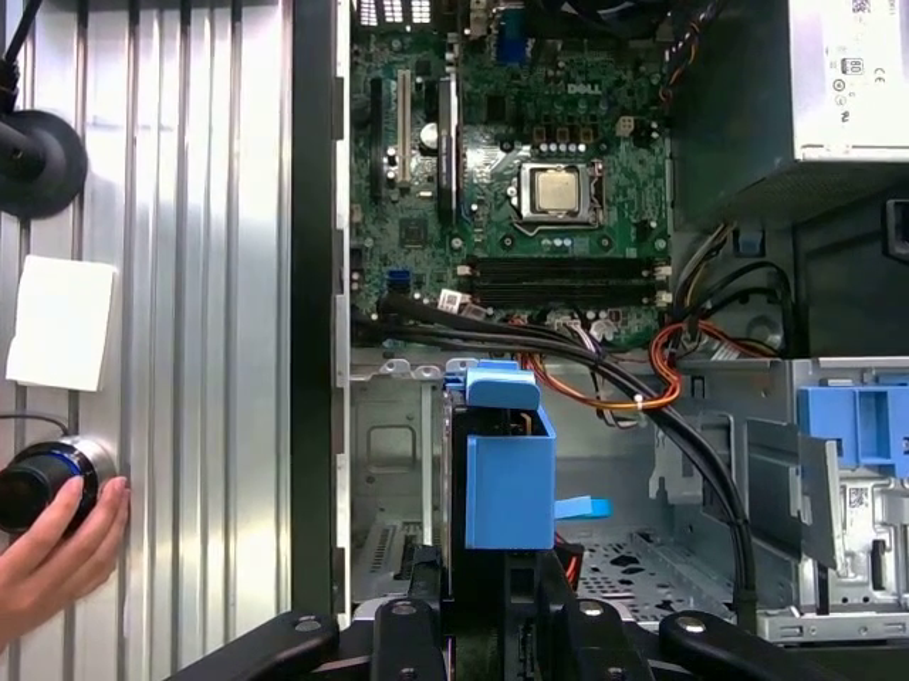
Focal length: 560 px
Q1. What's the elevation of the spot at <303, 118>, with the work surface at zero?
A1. ~17.2 centimetres

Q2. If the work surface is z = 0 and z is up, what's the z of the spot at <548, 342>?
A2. ~7.8 centimetres

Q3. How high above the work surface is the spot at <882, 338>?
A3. ~8.7 centimetres

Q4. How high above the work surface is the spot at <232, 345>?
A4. ~0.0 centimetres

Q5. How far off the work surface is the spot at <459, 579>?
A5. ~31.0 centimetres

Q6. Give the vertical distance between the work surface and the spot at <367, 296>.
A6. ~1.5 centimetres

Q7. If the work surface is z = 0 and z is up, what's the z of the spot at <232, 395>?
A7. ~0.0 centimetres

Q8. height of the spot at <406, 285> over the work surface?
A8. ~2.1 centimetres

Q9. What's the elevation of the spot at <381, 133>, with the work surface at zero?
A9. ~1.8 centimetres

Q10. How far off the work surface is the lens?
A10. ~43.6 centimetres

